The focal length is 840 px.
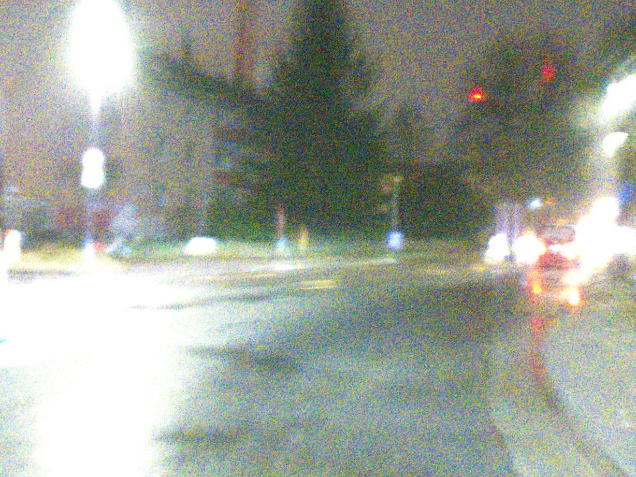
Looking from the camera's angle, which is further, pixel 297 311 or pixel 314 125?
pixel 314 125

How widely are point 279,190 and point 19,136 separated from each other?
51.8 ft

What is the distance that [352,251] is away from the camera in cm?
4595

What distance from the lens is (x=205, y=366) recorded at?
28.5 feet

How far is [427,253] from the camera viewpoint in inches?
1865

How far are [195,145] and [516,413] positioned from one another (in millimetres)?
46543

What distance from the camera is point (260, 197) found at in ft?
170

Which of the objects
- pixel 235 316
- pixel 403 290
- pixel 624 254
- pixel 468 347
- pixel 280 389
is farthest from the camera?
pixel 624 254

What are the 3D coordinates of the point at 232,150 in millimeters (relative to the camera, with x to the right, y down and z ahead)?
(-5841, -5772, 57082)

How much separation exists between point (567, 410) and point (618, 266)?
3100 cm

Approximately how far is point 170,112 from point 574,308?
35.5 m

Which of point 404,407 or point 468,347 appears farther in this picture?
point 468,347

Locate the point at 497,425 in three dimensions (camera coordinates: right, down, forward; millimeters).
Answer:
(1405, 1399, 6664)

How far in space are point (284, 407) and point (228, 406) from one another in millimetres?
512

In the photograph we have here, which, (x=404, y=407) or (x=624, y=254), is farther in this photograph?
(x=624, y=254)

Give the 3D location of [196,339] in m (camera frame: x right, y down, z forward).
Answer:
(-1.59, 1.26, 10.90)

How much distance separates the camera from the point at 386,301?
17461 mm

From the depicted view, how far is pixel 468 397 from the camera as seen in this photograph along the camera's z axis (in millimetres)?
7564

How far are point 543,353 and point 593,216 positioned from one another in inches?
1099

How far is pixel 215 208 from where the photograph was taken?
48.2 m

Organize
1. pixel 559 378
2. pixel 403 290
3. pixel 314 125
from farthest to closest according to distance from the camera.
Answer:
pixel 314 125 > pixel 403 290 > pixel 559 378

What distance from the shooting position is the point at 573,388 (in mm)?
8328

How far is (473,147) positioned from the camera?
63617 millimetres
